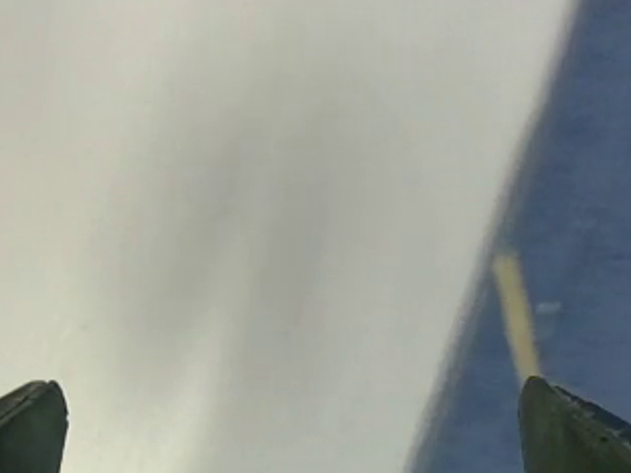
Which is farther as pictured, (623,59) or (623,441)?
(623,59)

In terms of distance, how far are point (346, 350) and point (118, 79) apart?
0.117 metres

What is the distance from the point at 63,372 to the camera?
25.9cm

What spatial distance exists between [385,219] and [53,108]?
4.60 inches

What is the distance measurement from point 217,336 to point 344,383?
0.044 metres

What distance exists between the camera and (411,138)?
0.850 feet

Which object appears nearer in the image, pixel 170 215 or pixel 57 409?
pixel 57 409

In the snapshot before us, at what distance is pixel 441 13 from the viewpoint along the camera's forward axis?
26.1 cm

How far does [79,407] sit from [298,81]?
0.426ft

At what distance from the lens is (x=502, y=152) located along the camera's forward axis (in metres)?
0.257

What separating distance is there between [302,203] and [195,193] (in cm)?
3.6

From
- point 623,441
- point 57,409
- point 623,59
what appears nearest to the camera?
point 623,441

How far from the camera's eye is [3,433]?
0.115 m

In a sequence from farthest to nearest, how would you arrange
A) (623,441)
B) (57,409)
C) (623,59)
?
(623,59) > (57,409) > (623,441)

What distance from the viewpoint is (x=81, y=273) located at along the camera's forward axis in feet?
0.856

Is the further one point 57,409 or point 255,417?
point 255,417

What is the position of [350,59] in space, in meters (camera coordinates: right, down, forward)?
(0.011, -0.057, 0.262)

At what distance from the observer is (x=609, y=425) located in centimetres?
11.6

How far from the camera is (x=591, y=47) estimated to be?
25.6 centimetres

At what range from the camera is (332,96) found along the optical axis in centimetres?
26.1

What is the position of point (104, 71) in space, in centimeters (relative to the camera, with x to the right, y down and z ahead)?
(-7.1, -5.5, 26.5)

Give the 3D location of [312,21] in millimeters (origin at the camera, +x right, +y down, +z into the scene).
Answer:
(-1, -70, 263)

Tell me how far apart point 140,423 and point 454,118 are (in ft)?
0.469
